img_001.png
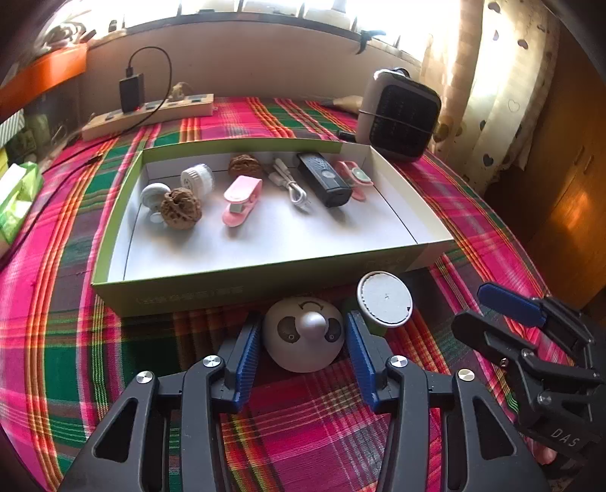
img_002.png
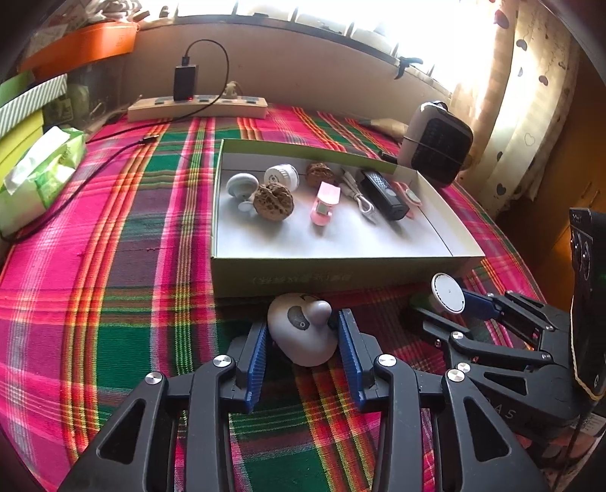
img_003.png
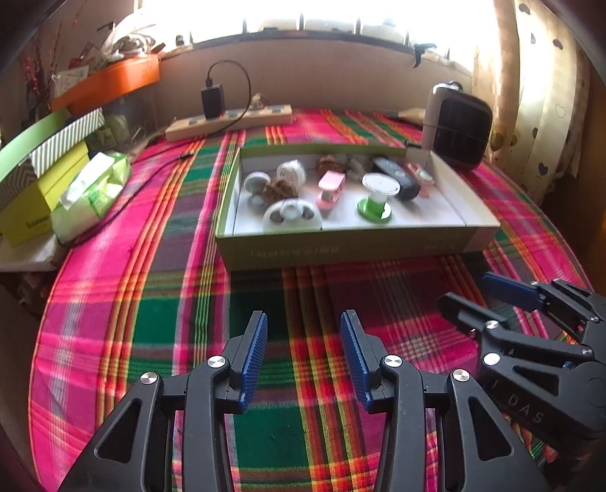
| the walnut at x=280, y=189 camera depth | 7.6 in. |
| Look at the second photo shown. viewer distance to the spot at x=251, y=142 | 7.8 in. |
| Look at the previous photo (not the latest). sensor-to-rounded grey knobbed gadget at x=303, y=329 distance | 4.3 in. |
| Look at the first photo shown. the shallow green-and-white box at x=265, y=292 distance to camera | 4.9 in. |
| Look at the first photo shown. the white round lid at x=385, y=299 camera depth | 4.6 in. |
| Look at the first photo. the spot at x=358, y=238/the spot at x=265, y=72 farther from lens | The spot at x=265, y=72. |
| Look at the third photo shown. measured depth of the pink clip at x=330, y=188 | 7.5 in. |
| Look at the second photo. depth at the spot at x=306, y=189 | 8.7 in. |
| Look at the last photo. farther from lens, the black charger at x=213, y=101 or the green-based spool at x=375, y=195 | The black charger. |
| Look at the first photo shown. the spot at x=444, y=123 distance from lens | 15.1 in. |
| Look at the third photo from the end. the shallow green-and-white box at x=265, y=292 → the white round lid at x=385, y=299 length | 2.5 in. |
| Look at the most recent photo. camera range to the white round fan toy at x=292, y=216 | 6.8 in. |
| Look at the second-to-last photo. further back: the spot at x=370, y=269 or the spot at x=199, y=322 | The spot at x=370, y=269. |
